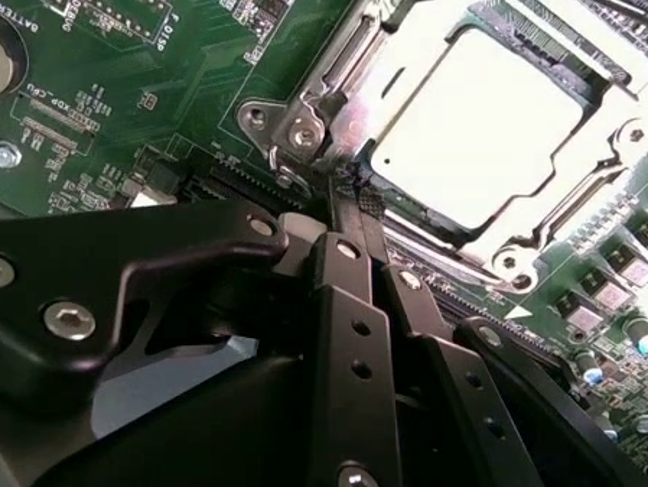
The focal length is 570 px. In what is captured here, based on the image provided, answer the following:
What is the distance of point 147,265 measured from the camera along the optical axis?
0.086m

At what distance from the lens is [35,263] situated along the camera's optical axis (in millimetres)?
76

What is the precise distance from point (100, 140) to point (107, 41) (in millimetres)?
27

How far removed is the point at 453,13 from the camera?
0.129 meters

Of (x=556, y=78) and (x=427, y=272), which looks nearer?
(x=556, y=78)

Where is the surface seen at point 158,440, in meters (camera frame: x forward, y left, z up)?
(0.067, 0.020, -0.023)

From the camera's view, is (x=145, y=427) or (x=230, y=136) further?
(x=230, y=136)

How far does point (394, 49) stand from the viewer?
5.25 inches

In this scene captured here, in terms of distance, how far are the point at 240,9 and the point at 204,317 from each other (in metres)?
0.075

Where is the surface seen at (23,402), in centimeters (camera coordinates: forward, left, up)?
(6.6, 3.6, -1.9)

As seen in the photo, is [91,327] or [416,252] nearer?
[91,327]

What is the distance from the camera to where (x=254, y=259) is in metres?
0.105

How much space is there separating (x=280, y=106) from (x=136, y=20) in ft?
0.132

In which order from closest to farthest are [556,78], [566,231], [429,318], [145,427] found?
[145,427]
[429,318]
[556,78]
[566,231]

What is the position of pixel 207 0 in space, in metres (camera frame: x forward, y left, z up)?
(0.133, 0.028, 0.057)

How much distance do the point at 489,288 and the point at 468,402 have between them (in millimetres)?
95

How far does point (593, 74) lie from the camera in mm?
141

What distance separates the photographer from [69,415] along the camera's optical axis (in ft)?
0.228

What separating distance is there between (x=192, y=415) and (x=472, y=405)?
0.042 meters

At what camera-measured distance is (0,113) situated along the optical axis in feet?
0.482

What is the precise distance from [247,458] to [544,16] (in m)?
0.119

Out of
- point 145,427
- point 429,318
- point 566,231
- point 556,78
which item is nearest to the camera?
point 145,427

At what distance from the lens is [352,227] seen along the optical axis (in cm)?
13.2
